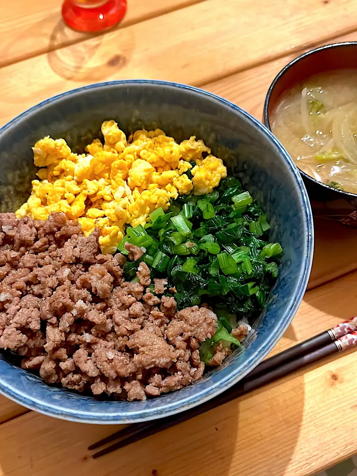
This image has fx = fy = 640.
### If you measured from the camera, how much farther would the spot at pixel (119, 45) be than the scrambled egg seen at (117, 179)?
About 72 mm

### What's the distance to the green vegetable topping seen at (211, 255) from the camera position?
About 319 mm

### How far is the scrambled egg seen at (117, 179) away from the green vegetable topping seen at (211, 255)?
About 68 mm

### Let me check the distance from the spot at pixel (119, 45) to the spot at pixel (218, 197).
About 141 mm

